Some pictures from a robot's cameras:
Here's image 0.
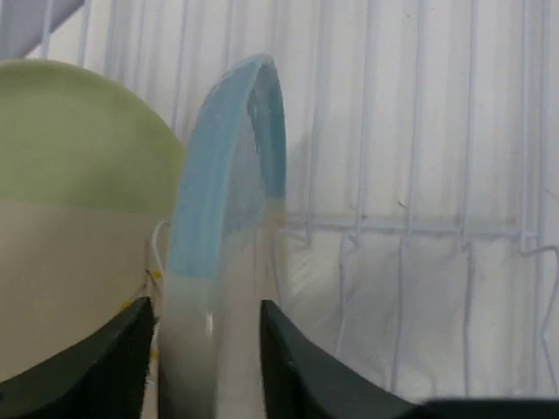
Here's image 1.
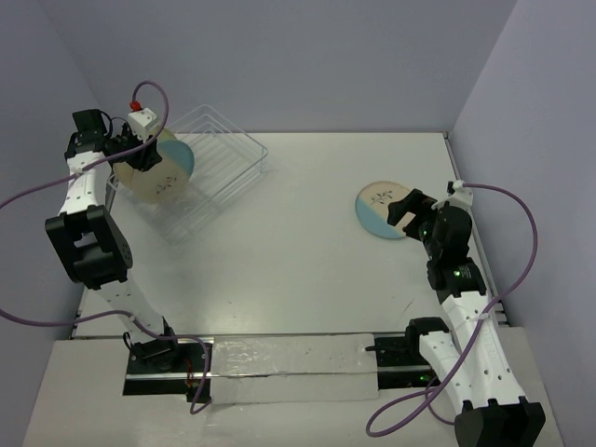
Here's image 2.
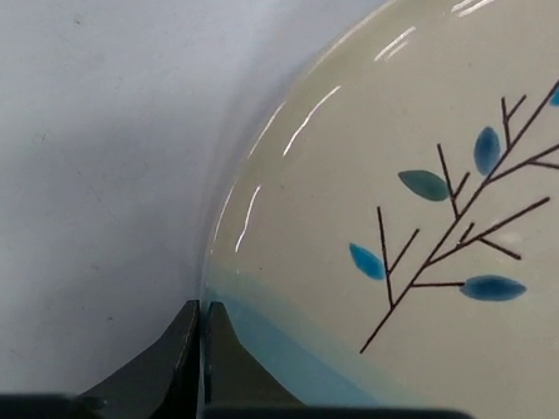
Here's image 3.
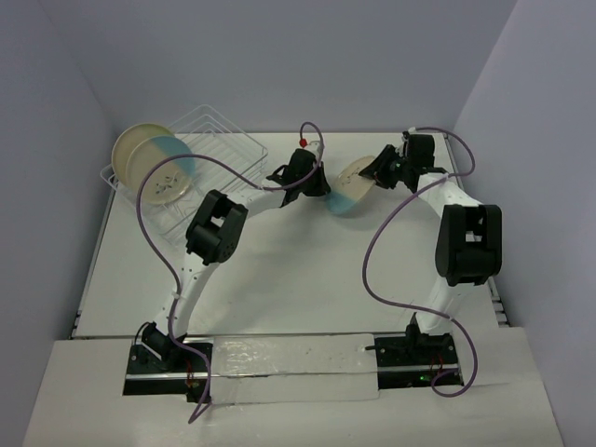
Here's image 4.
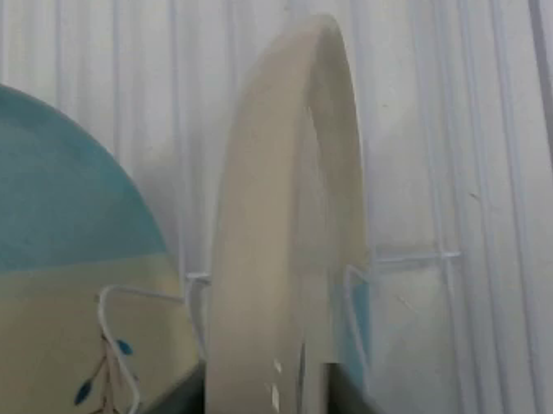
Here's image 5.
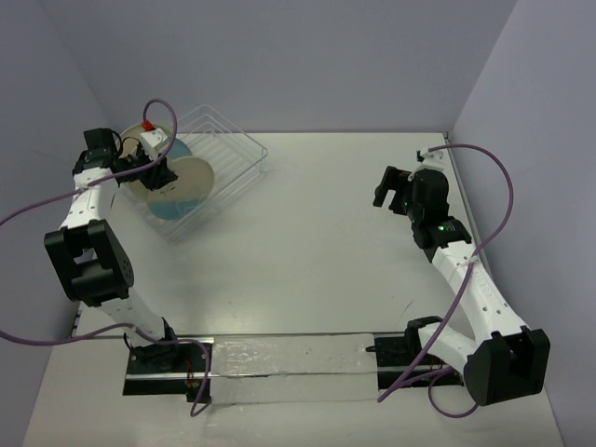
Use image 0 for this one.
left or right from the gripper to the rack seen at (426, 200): Right.
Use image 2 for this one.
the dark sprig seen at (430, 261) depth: 14.6 centimetres.
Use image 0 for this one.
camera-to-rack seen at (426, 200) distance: 30.6 centimetres.
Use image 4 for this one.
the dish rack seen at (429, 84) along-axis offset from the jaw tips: 21.4 centimetres.
